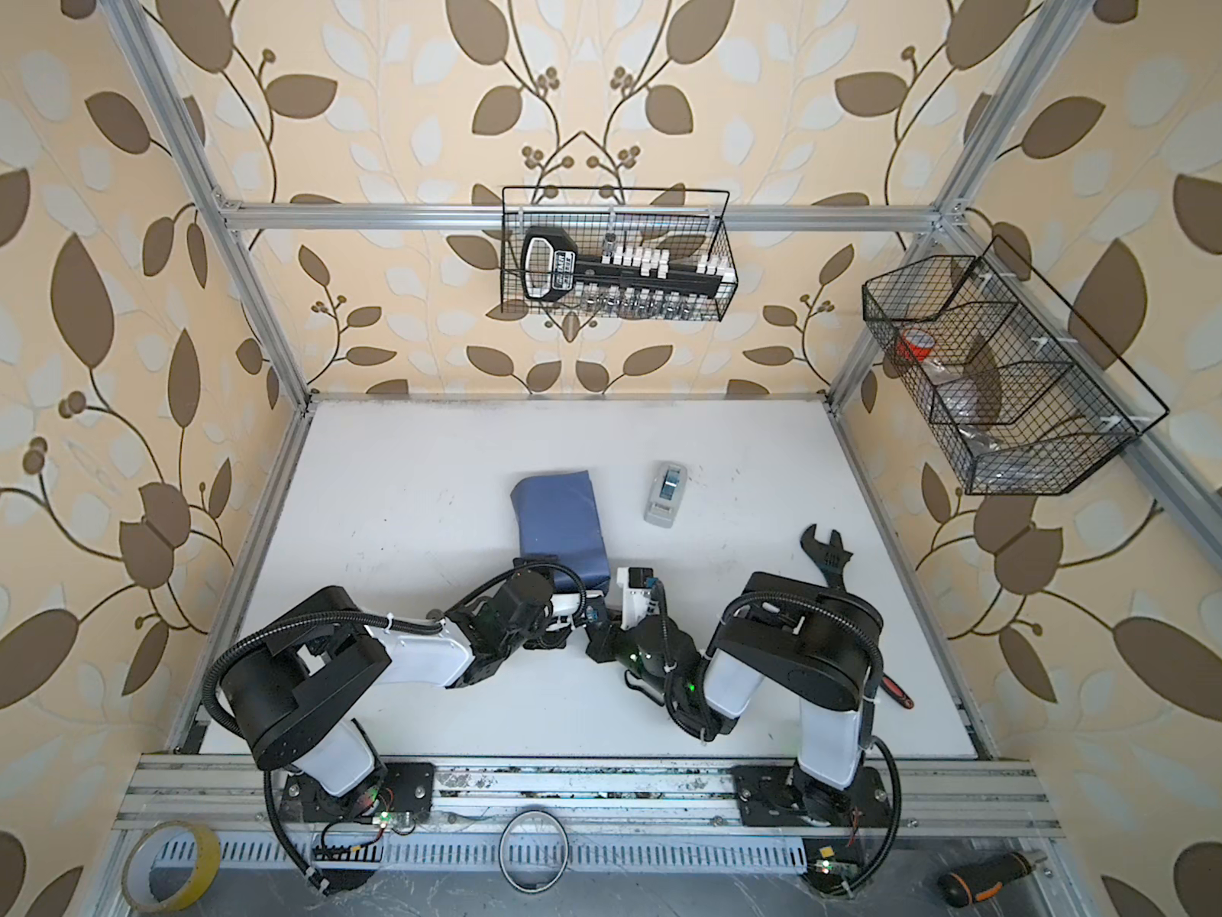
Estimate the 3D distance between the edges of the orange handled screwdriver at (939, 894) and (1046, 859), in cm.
15.7
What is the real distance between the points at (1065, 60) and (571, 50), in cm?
64.8
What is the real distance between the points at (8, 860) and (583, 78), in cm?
117.3
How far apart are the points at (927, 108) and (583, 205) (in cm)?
51.2
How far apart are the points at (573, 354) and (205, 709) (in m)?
0.906
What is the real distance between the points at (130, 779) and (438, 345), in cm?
85.0
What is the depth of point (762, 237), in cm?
97.1
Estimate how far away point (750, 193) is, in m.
0.917
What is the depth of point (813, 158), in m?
0.872
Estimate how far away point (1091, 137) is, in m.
0.704
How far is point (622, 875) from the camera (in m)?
0.701
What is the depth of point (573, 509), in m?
0.971
